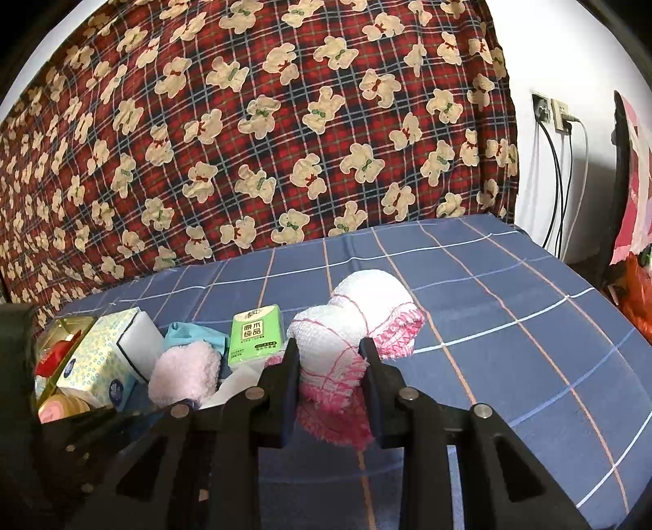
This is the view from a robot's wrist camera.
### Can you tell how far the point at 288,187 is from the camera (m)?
about 0.405 meters

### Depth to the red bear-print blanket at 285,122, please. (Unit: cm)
about 34.4 centimeters

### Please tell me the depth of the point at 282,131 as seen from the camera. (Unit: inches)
about 13.9 inches

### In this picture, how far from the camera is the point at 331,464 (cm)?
about 12.7 centimeters

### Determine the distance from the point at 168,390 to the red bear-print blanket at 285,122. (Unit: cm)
about 39.6 centimeters

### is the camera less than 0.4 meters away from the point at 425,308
yep

